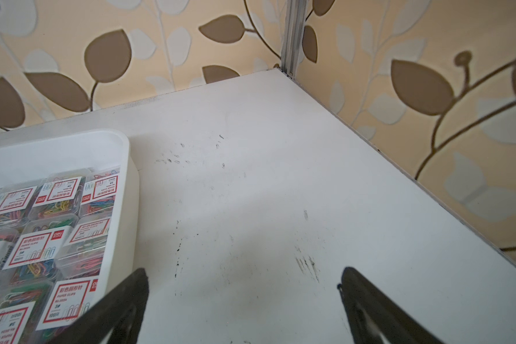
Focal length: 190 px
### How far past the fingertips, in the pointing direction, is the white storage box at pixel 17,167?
6.7 inches.

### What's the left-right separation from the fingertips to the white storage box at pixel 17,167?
Left by 12.1 inches.

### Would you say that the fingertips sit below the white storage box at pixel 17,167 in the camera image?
Yes.

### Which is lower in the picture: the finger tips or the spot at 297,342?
The spot at 297,342.

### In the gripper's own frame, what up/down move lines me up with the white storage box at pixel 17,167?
Down by 1.0 inches.

